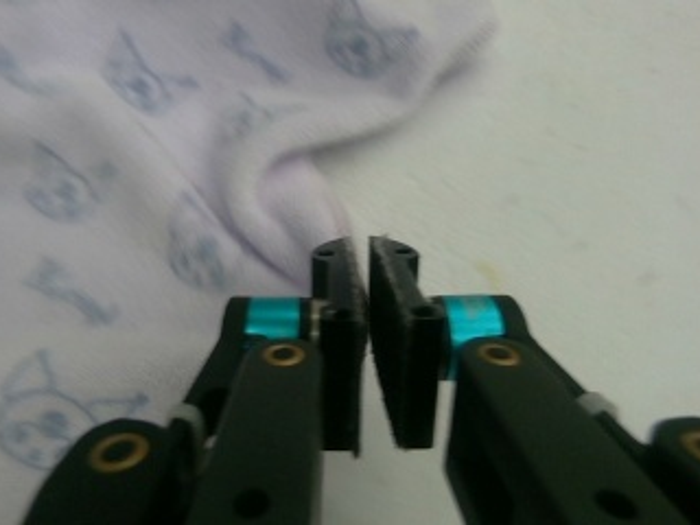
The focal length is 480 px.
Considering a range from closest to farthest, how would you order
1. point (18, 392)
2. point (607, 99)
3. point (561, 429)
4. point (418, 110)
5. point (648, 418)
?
1. point (561, 429)
2. point (18, 392)
3. point (648, 418)
4. point (418, 110)
5. point (607, 99)

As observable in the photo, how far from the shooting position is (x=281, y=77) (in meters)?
0.166

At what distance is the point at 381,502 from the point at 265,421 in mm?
71

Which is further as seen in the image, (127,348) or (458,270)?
(458,270)

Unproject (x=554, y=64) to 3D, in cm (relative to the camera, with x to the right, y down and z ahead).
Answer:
(8.9, -8.7, 21.6)

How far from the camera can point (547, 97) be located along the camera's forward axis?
203 millimetres

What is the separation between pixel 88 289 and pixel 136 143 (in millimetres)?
46

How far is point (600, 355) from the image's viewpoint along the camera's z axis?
147 mm

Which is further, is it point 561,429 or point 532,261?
point 532,261

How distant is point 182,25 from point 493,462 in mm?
172

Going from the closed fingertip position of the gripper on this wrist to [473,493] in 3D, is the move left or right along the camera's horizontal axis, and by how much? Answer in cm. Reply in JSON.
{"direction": "right", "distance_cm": 1.9}

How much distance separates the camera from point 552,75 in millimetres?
211

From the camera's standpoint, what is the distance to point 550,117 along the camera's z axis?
0.197 metres

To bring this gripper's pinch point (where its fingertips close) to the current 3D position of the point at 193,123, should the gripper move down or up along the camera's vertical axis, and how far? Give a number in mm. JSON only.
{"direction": "up", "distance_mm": 53}

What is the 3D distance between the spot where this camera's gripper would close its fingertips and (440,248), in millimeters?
52

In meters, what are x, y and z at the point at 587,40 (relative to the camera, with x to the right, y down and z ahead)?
(0.110, -0.104, 0.230)

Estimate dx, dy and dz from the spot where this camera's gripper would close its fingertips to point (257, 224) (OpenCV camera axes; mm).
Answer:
(-24, -17, 14)

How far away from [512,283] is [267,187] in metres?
0.081

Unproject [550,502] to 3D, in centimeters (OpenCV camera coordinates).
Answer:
(2.0, 2.4, 5.0)

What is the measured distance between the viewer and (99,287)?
0.408 ft

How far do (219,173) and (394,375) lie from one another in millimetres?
84

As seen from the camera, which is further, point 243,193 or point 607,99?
point 607,99

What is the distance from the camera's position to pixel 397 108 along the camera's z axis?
6.85 inches

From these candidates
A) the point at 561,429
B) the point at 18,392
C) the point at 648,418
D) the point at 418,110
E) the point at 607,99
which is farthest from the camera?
the point at 607,99

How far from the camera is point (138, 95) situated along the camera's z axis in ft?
0.509

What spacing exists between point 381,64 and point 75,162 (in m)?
0.108

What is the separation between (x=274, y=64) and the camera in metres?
0.167
